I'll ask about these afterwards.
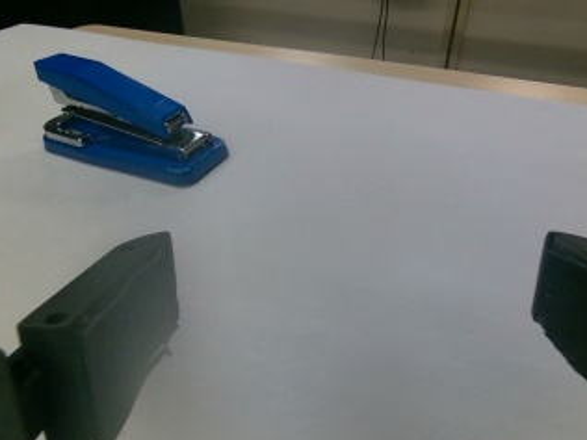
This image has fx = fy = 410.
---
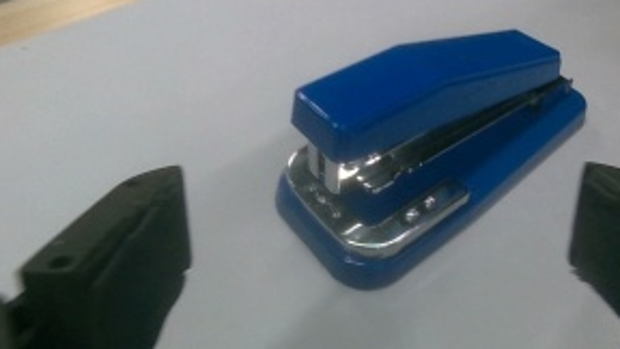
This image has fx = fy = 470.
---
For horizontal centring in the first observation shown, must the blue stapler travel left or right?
right
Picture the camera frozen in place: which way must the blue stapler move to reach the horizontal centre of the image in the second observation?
left
